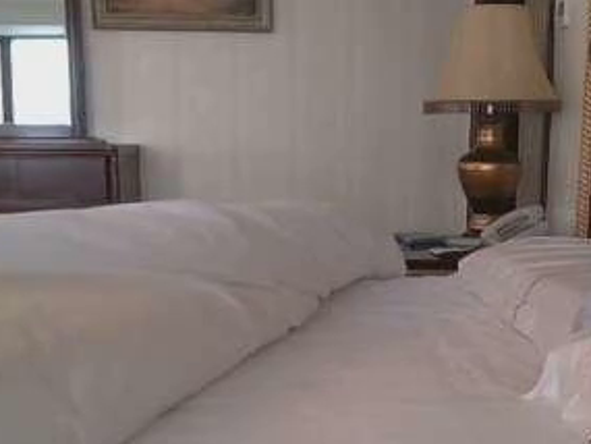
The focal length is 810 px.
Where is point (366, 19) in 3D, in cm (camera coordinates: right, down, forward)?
(32.4, -90.5, 373.5)

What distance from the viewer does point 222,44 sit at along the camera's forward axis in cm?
374.8

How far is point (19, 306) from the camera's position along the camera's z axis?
0.88m

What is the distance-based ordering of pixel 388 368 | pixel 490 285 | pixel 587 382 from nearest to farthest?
pixel 587 382, pixel 388 368, pixel 490 285

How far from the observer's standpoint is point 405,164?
3795mm

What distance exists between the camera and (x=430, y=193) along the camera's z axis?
149.87 inches

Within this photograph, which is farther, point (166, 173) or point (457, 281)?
point (166, 173)

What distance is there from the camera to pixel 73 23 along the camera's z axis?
146.12 inches

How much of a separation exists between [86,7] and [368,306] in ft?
8.44

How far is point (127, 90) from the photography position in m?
3.77

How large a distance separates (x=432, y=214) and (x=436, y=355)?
2614mm

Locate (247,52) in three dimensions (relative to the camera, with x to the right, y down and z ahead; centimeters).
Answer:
(-20.4, -75.0, 375.2)

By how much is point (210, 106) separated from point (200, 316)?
2.79 metres

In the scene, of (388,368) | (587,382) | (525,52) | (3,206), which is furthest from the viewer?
(3,206)

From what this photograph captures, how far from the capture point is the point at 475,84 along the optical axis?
2406 mm

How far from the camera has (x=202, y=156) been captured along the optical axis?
12.464ft

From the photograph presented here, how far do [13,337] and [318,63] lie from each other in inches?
121.53

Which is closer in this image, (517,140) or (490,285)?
(490,285)

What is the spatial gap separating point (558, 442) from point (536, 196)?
76.29 inches

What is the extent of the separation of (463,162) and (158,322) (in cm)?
173.7

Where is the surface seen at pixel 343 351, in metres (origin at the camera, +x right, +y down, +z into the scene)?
(0.077, 0.208, 1.287)

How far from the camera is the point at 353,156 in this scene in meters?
3.79

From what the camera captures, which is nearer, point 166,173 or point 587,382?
point 587,382
